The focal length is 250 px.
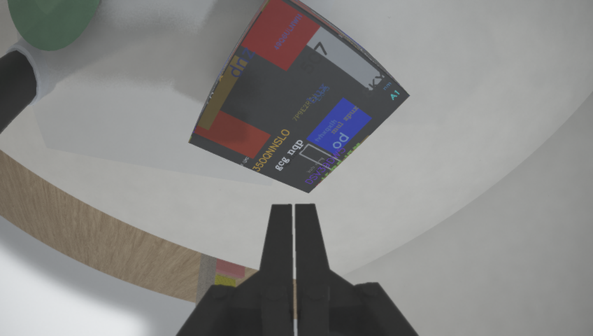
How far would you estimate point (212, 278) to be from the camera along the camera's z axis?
1.531 m

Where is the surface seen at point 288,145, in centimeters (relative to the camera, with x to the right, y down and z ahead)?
(-0.6, -1.6, 17.2)

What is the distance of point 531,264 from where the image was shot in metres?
0.277

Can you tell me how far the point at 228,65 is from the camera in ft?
0.421

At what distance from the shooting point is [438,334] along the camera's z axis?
357 mm

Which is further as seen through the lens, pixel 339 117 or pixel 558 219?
pixel 558 219

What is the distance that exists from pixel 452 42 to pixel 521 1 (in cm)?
13.0

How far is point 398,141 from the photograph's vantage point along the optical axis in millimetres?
307

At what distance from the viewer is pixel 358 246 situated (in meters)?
0.508

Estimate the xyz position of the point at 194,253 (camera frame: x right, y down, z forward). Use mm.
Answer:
(-1103, 921, 2424)

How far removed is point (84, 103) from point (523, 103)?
2.049ft

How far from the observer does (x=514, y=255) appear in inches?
12.38

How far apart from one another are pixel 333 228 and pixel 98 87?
1.405 ft

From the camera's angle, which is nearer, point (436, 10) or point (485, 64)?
point (436, 10)

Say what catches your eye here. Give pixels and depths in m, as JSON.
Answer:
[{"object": "box", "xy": [295, 97], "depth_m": 0.147}]

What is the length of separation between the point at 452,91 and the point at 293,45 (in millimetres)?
238

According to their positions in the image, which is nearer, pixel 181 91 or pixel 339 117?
pixel 339 117

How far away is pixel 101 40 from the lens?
17.6cm
